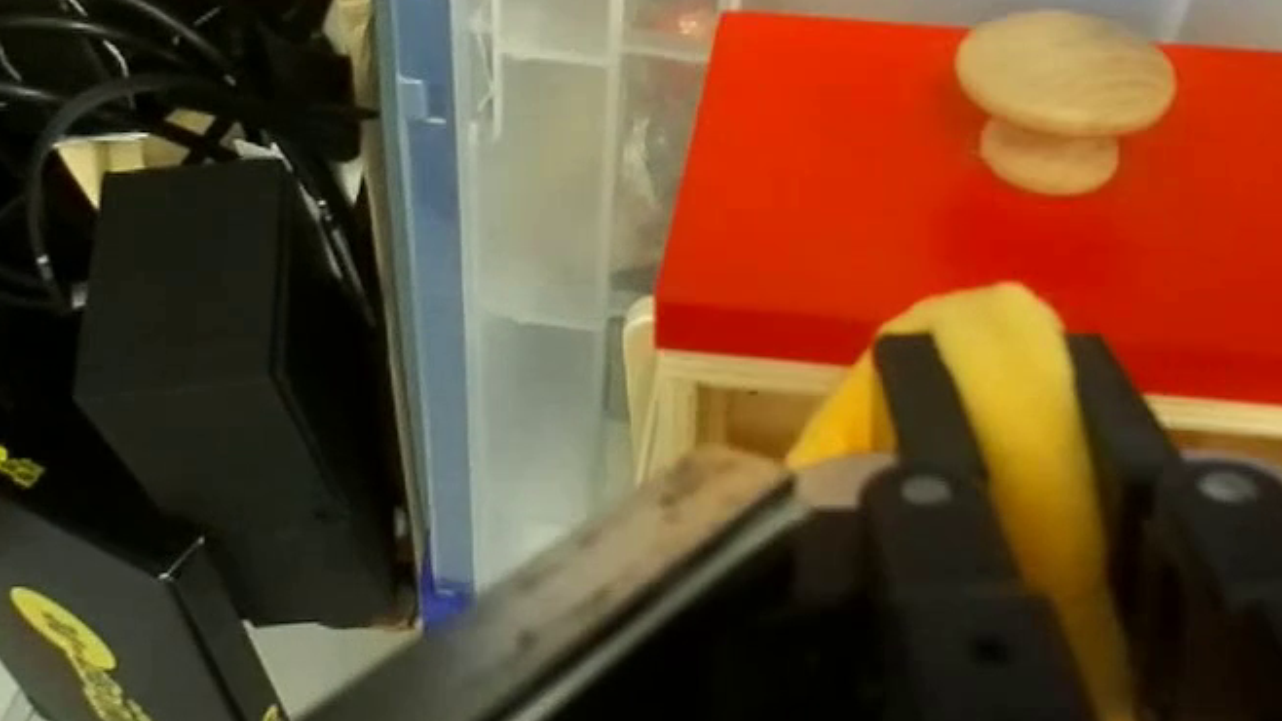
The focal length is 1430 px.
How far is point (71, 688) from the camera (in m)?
0.62
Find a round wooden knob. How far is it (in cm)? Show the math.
Position in the image: (1064, 75)
Endpoints: (991, 121), (1172, 66)
Span in the image = sqrt((1172 - 991)**2 + (121 - 66)**2) = 189 px
Actual span ~ 2.9 cm
Distance from the camera = focal length * actual span / span in the image = 1430 * 2.9 / 189 = 21.9 cm
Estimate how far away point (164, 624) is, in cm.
50.5
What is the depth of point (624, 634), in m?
0.10
